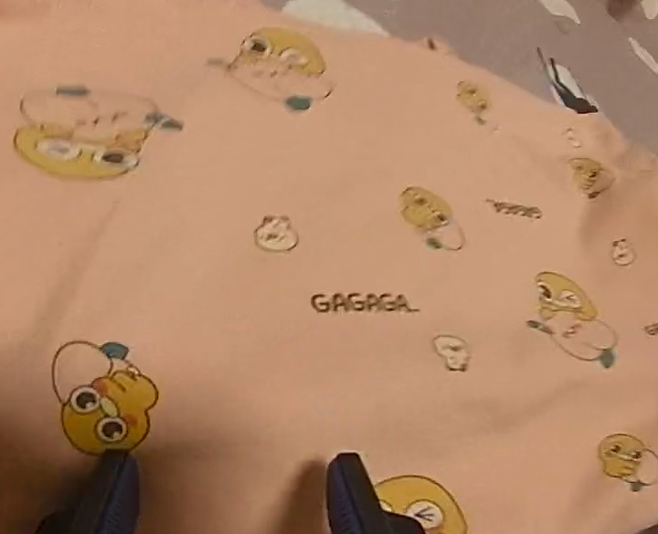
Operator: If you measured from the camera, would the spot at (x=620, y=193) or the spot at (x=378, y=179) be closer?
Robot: The spot at (x=378, y=179).
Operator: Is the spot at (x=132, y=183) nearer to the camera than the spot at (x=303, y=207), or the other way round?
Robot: The spot at (x=132, y=183).
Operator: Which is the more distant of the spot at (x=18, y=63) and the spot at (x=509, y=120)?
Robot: The spot at (x=509, y=120).
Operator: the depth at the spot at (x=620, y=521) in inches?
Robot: 6.2 inches.
